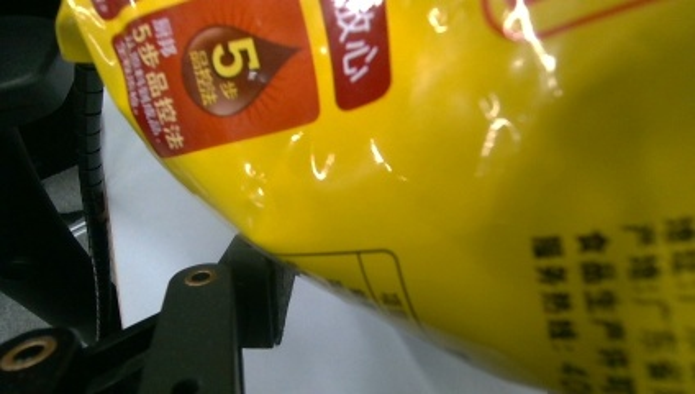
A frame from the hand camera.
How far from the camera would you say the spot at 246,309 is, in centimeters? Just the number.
7.9
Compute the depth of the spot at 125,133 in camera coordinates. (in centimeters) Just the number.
22.9
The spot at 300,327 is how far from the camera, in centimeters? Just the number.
13.9
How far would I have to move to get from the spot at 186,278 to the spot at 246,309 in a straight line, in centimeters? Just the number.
1.5
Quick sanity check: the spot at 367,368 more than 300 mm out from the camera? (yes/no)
no
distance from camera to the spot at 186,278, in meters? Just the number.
0.075
